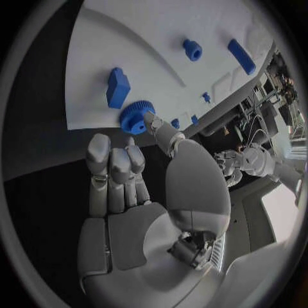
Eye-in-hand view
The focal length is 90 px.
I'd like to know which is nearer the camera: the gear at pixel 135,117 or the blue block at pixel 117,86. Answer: the blue block
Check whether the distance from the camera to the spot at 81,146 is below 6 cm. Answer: no
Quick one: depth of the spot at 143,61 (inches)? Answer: about 2.6 in
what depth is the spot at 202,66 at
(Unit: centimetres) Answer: about 8.5 cm
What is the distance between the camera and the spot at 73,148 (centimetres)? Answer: about 12.7 cm
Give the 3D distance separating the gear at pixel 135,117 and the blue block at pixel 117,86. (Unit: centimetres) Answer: about 6.5 cm
